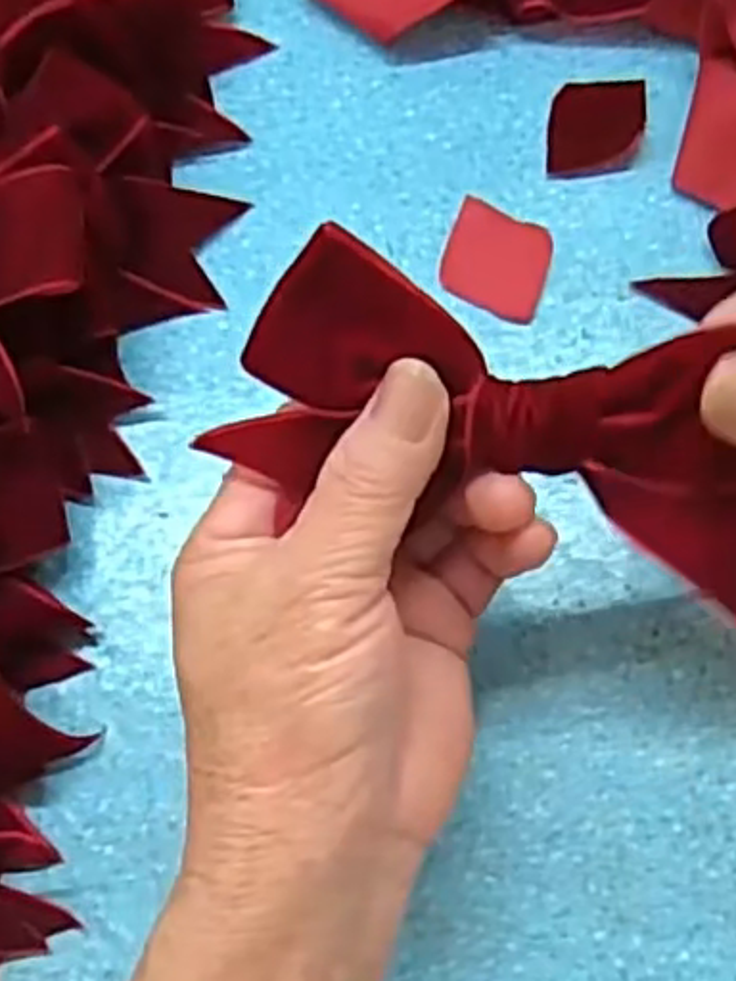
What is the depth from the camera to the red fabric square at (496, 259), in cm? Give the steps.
Opposite edges: (446, 241), (545, 285)
Real size across the view ≈ 3.5 cm
Size in pixels = sqrt((545 - 446)^2 + (285 - 241)^2) = 108 px
Focal length ≈ 1110 px
Depth = focal length * real size / size in pixels = 1110 * 3.5 / 108 = 36.0 cm
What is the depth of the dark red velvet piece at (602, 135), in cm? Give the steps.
Opposite edges: (547, 128), (645, 128)
Real size across the view ≈ 3.3 cm
Size in pixels = 645 - 547 = 98 px
Depth = focal length * real size / size in pixels = 1110 * 3.3 / 98 = 37.4 cm
